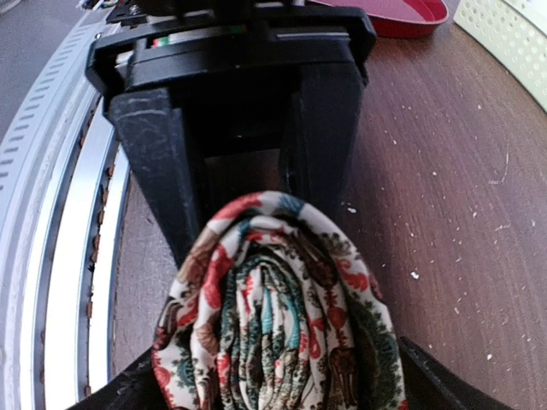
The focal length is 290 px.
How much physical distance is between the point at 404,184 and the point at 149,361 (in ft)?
0.53

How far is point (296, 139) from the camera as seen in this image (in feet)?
0.27

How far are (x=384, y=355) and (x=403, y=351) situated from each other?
18mm

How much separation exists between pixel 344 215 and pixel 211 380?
0.364 feet

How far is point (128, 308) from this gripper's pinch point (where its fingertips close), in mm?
78

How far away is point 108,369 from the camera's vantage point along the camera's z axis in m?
0.10

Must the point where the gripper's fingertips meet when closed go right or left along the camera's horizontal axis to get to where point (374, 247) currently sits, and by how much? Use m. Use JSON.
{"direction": "right", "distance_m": 0.050}

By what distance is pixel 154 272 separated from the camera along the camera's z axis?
0.13 m

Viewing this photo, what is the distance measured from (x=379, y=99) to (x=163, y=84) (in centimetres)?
17.6

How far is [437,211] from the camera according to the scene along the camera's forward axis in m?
0.16

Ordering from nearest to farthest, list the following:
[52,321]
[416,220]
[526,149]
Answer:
1. [52,321]
2. [416,220]
3. [526,149]

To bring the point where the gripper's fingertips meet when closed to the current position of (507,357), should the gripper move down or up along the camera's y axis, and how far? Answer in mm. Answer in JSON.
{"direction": "down", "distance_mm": 38}

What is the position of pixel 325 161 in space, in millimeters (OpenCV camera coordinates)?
(13, -12, 81)

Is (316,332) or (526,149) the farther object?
(526,149)

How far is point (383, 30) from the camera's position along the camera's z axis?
24.5cm

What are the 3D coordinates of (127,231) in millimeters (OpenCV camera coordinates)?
(-78, 15, 138)

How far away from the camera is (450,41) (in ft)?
0.93

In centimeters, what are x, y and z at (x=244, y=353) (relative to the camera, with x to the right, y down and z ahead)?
(-0.9, 4.1, 7.2)

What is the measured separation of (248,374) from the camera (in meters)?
0.07

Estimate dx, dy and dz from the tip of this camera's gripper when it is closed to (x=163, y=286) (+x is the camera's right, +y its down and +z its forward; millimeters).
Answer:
(-56, -15, 36)

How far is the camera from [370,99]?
202 millimetres

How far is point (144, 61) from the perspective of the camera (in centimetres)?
7.5

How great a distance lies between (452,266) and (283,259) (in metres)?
0.13

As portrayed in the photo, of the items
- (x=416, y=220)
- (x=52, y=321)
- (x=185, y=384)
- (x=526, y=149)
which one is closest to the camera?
(x=185, y=384)

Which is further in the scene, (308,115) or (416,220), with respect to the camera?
(416,220)

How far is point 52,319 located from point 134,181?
0.298ft

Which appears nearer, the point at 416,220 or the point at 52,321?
the point at 52,321
